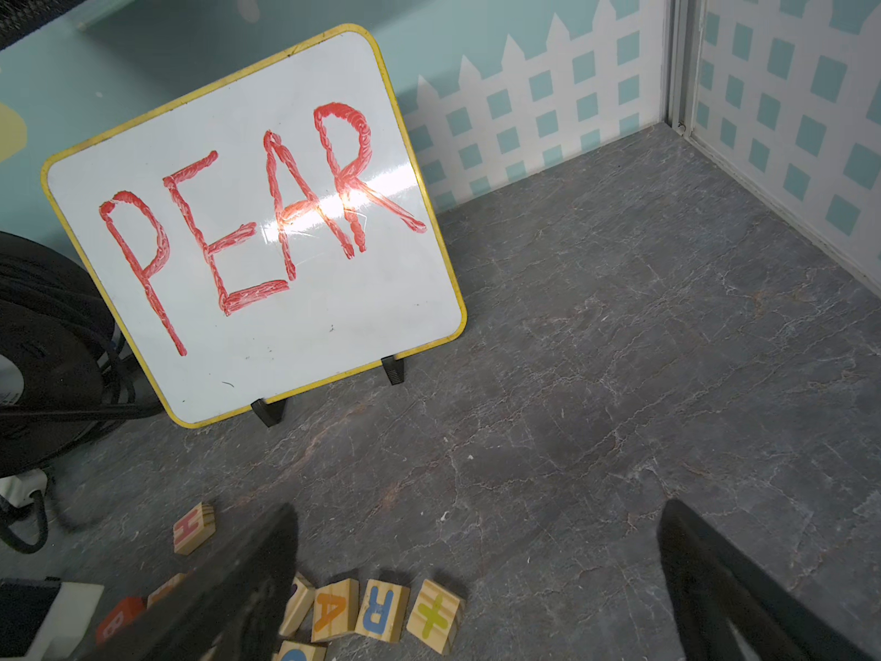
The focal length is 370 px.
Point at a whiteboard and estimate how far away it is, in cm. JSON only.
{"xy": [268, 326], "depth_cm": 38.6}
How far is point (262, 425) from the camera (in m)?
0.421
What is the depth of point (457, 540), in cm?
28.7
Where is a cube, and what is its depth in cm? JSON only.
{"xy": [335, 616], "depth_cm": 26.9}
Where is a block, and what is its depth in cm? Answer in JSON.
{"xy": [434, 621], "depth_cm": 24.8}
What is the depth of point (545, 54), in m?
0.487
